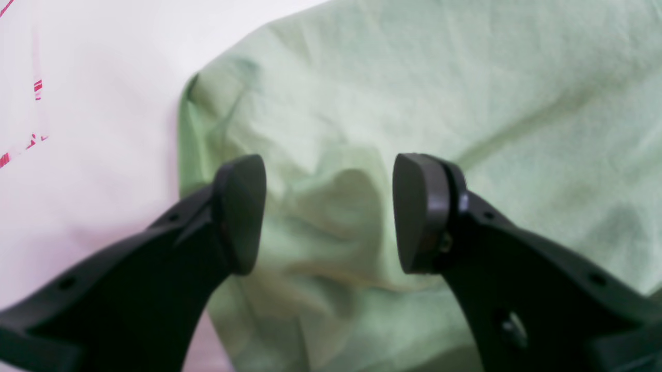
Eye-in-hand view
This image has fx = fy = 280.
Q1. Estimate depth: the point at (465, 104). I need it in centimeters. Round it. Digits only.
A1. 15

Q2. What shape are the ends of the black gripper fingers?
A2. They are blunt and blocky, with rounded corners.

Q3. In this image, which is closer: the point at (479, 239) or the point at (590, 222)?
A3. point at (479, 239)

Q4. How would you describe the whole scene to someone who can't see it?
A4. A soft, pale green cloth with folds and creases is spread over a whitish surface that has a few small red marks at the left. Two dark gripper fingers reach in from the lower corners, with a gap between them. The cloth continues out of view at the right and bottom of the photo.

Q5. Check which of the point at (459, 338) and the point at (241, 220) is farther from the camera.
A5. point at (459, 338)

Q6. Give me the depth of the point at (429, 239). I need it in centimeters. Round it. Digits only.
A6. 8

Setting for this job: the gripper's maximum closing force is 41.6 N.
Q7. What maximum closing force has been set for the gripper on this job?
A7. The maximum closing force is set to 41.6 N.

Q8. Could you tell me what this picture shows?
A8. Two black gripper fingers are held over a rumpled, pale green cloth lying on a whitish surface.

